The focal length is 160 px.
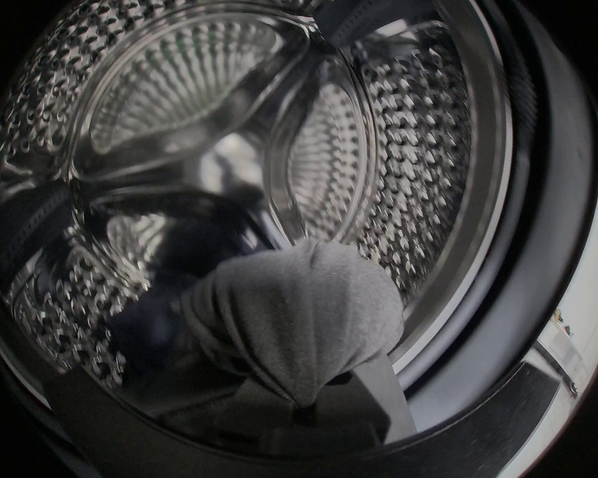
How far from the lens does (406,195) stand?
0.226m

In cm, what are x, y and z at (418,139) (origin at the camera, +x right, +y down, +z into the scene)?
(17.4, -14.5, 17.9)

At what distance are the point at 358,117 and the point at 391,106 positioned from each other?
64mm

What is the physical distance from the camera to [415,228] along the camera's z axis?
0.214 m

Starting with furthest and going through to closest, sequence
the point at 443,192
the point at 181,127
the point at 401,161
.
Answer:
the point at 401,161 → the point at 443,192 → the point at 181,127

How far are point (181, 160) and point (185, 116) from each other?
53 millimetres

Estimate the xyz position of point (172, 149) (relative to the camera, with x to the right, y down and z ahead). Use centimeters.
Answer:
(-15.0, -10.6, 14.5)

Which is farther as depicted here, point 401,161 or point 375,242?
point 375,242

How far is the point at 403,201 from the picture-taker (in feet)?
0.760

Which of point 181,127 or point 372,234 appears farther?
point 372,234

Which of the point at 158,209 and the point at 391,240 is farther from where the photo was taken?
the point at 391,240

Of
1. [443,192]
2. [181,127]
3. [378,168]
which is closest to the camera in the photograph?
[181,127]

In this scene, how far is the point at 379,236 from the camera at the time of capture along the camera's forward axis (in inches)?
10.91

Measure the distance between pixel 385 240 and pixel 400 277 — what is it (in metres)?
0.072

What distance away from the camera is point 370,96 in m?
0.207

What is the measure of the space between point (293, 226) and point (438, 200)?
22.1 cm

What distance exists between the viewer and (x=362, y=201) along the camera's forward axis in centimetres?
30.7

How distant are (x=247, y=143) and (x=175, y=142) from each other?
0.087m

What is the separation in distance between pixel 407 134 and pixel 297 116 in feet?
0.553

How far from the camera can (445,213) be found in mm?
169

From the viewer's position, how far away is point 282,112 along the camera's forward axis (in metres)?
0.171

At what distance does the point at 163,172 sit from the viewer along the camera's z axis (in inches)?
6.06

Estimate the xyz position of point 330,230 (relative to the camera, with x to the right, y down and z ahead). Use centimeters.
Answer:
(6.4, -1.6, 32.7)
